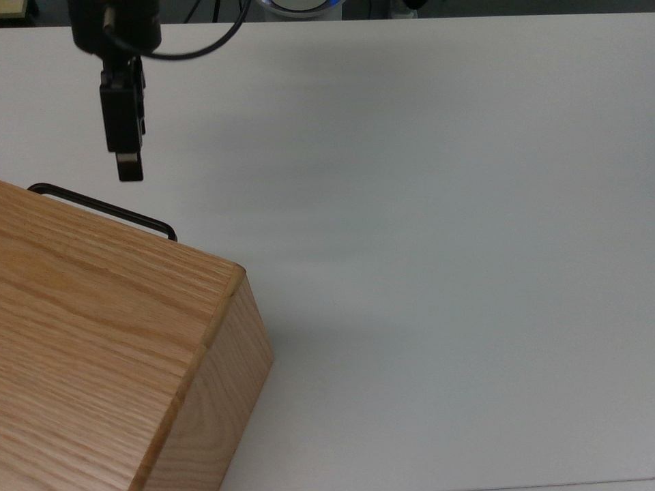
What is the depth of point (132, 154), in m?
0.555
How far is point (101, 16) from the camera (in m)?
0.493
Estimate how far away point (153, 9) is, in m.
0.519
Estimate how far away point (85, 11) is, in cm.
49.2
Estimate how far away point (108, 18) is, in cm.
49.5
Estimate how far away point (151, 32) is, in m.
0.524
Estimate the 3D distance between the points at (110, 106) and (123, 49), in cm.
5.0
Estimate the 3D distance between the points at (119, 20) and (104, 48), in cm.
2.8
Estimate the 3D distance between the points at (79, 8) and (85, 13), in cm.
0.6
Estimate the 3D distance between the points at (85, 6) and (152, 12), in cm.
5.3
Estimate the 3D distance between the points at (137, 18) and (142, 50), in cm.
2.8
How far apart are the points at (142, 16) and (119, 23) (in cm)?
2.0
